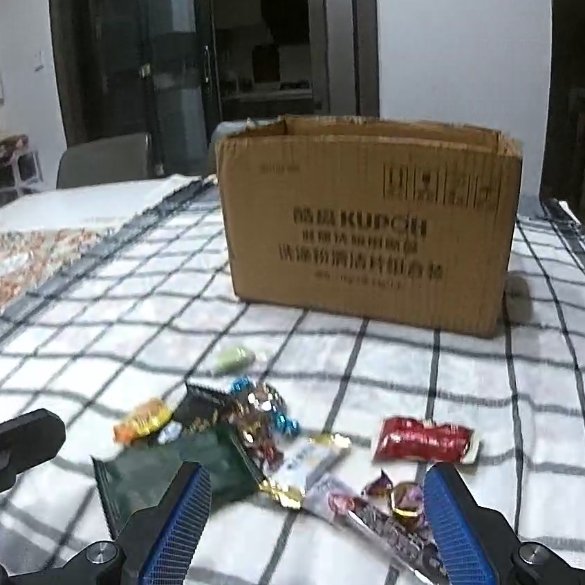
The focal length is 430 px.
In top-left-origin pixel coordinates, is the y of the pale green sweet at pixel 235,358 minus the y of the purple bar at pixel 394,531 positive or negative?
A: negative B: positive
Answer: A
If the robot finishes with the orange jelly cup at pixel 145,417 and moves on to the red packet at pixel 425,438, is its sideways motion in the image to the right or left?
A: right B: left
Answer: A
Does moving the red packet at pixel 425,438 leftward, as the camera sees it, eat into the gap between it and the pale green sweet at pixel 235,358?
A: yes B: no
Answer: A
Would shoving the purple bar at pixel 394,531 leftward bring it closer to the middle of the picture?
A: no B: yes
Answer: B
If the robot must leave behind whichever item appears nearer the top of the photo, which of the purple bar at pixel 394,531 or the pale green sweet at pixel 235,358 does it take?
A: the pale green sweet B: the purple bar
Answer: B
